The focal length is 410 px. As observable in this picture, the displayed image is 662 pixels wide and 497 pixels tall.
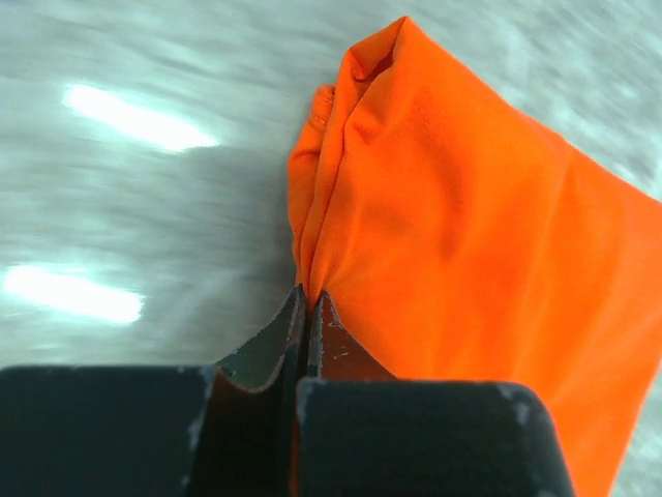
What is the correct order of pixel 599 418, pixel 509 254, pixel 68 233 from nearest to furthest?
pixel 68 233 → pixel 509 254 → pixel 599 418

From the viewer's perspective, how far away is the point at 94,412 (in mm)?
32

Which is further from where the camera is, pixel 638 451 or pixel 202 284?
pixel 638 451

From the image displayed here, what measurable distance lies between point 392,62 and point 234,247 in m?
0.099

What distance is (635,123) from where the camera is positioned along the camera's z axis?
230mm

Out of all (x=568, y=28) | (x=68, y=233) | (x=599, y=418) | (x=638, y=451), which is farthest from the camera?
(x=638, y=451)

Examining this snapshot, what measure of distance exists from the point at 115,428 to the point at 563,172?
0.206 m

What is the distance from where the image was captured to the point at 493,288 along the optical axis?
0.177m

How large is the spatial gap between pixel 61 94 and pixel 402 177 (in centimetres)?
12.9

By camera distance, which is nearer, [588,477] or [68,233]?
[68,233]

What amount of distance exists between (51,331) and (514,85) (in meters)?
0.236

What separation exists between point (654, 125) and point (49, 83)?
305 millimetres

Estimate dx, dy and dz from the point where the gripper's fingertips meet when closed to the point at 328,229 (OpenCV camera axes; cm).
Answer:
(0.5, -2.6, 0.2)

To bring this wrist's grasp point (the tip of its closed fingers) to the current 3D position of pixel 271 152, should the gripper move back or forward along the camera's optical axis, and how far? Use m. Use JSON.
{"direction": "forward", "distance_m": 0.021}

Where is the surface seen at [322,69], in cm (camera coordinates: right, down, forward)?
(-0.3, -7.7, 17.1)

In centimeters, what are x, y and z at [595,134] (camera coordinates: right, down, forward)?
(14.8, -6.5, 22.2)

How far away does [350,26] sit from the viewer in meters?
0.171

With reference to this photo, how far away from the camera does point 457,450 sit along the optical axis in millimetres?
30

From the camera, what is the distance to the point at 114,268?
16.0cm

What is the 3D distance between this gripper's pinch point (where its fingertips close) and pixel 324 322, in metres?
0.041

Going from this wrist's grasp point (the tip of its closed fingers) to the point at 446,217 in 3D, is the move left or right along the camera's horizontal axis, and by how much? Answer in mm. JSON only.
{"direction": "right", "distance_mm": 54}

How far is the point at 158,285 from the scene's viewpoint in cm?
16.6

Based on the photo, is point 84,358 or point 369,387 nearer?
point 369,387

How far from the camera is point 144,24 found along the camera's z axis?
0.148 metres

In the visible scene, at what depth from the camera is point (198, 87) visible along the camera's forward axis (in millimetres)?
157

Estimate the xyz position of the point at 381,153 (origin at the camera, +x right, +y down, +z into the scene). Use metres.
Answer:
(0.020, -0.038, 0.157)

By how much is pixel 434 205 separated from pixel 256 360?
0.353 ft
